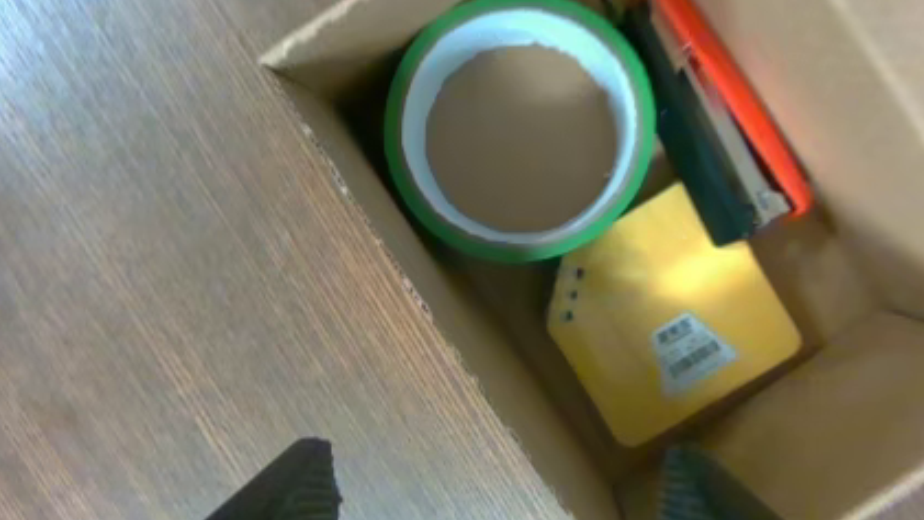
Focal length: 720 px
Operator: Is the yellow notepad at a distance of at most 10 centimetres from the gripper's fingertips, in a straight line? True or false?
Robot: false
Operator: Direction check: does moving the green tape roll to the yellow notepad mean going left or right in the image?
Robot: right
Operator: vertically in the picture, does the yellow notepad go down or up to reach the green tape roll?
Robot: up
